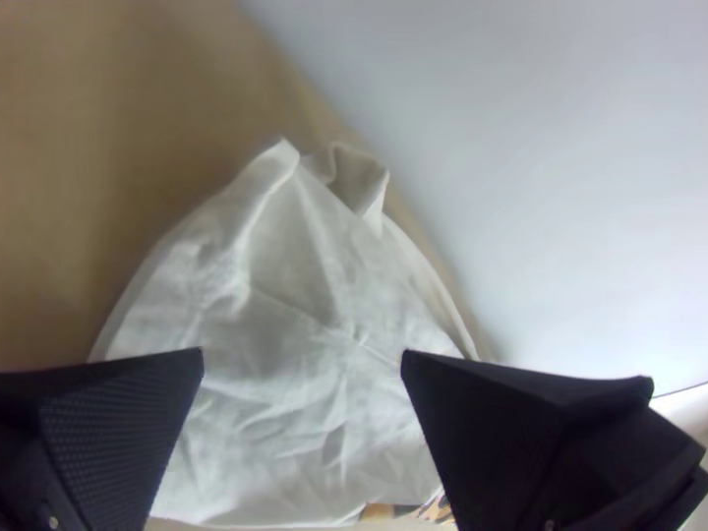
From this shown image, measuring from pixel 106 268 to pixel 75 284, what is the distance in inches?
0.67

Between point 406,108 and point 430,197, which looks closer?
point 406,108

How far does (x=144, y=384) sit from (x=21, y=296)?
8.8cm

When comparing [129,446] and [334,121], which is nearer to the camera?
[129,446]

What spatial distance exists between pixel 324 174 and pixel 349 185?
19 mm

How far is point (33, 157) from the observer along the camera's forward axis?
3.73 inches

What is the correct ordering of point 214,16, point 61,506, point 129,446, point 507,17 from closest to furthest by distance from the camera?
point 61,506, point 129,446, point 214,16, point 507,17

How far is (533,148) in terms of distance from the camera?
392mm

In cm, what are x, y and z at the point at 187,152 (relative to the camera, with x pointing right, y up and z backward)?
(-9.1, 6.4, -16.6)

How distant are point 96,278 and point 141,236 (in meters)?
0.031

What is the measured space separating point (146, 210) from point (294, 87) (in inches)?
7.13

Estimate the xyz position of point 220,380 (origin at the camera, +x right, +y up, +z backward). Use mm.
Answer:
(-55, -49, -129)

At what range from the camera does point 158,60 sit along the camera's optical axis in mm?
156

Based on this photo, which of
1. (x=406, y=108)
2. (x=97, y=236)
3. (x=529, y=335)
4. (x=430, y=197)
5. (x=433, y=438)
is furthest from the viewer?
(x=529, y=335)

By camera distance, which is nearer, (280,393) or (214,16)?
(280,393)

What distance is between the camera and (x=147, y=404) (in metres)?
0.064

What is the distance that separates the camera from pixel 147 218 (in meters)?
0.141

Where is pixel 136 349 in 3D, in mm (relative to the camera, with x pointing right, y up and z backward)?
(-86, -34, -113)

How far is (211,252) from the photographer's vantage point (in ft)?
0.422

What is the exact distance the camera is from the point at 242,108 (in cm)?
20.6

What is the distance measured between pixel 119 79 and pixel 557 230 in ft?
1.883

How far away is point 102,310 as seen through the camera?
11.4 centimetres

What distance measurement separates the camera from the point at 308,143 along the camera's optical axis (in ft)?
0.836
